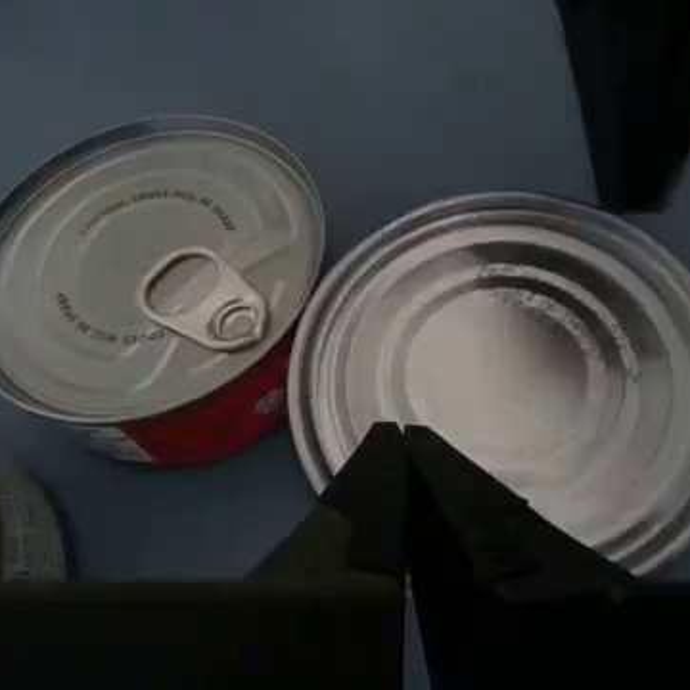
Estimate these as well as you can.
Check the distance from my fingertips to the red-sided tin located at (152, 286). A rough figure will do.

~0.07 meters

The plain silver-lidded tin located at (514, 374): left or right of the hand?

Right

